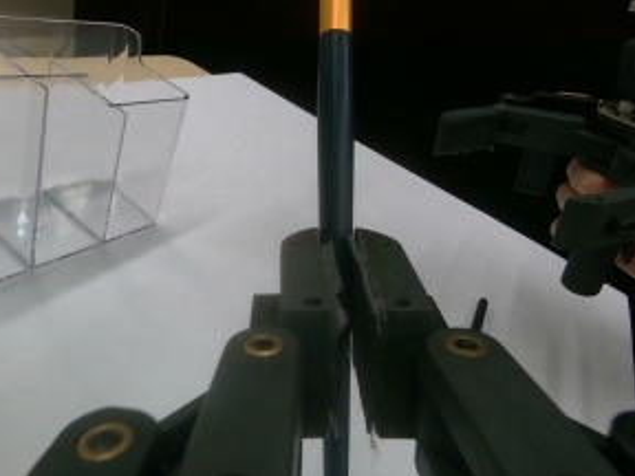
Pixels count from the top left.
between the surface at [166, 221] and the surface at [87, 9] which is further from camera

The surface at [87, 9]

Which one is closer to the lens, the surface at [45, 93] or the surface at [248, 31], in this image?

The surface at [45, 93]

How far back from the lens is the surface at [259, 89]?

58.0cm

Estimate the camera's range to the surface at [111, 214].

25.0cm

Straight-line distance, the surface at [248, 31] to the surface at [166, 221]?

83.5cm

